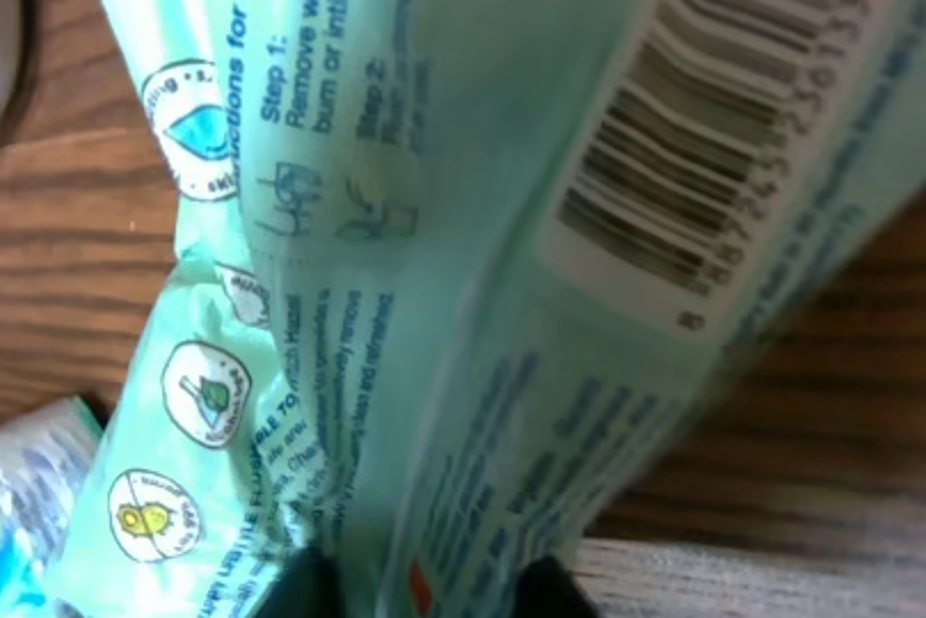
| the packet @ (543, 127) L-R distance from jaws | Right: 0.9 cm |
